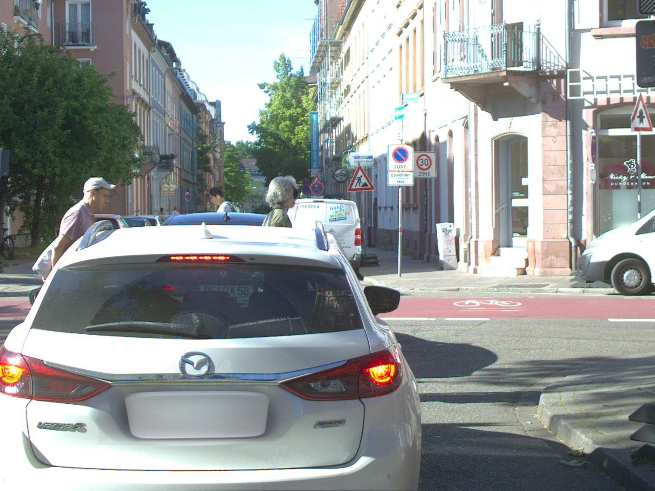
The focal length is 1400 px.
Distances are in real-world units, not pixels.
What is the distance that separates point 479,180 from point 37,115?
51.5 ft

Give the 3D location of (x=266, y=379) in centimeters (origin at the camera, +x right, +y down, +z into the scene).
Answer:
(-22, 49, 513)

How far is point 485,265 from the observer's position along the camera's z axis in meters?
31.1

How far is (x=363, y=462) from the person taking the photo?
521 cm

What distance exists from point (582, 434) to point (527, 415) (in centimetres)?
139

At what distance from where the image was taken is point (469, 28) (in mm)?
33317

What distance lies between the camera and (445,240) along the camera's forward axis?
129 feet

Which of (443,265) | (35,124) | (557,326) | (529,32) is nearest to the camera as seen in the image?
(557,326)

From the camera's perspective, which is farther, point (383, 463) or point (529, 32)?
point (529, 32)

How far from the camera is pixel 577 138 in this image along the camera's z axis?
95.5ft

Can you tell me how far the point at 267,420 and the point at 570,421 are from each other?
5044mm

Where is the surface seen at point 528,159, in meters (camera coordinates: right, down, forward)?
(5.26, -2.24, 36.86)

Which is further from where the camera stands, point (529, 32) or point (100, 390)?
point (529, 32)

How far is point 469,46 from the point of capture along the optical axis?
33.4 meters

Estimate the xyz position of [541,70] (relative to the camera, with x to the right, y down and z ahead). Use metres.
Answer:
(4.47, -3.63, 29.39)

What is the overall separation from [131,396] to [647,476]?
3.63 metres

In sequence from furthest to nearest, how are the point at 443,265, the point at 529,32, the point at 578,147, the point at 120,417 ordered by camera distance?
the point at 443,265, the point at 529,32, the point at 578,147, the point at 120,417

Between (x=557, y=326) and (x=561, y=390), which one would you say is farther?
(x=557, y=326)

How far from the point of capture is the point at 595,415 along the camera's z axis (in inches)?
389

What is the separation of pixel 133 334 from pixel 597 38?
985 inches

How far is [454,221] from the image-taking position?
3745 centimetres

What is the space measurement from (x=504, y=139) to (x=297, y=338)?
1017 inches

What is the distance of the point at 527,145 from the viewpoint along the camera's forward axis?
36887mm
